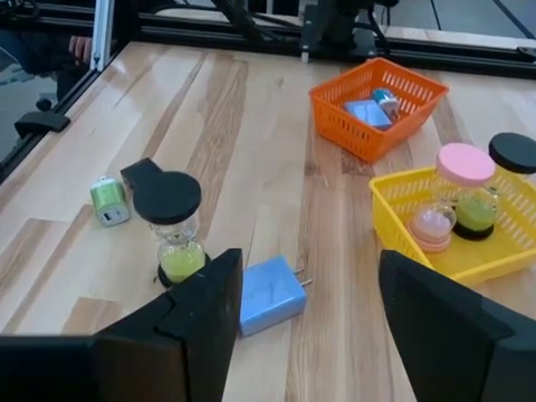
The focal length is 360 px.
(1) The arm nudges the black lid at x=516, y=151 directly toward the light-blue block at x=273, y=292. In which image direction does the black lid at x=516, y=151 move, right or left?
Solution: left
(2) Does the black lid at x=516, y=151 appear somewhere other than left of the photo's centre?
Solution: yes
